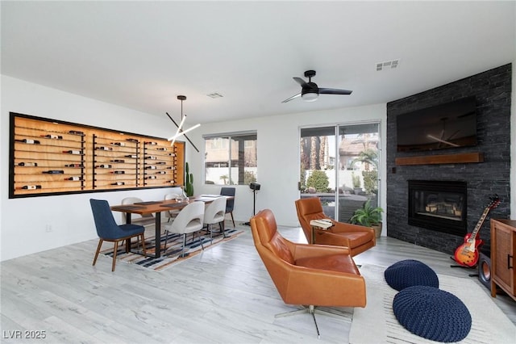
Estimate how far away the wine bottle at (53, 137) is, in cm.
419.9
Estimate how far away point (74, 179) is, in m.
4.53
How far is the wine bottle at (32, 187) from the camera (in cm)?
392.6
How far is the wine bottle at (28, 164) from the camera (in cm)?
389.8
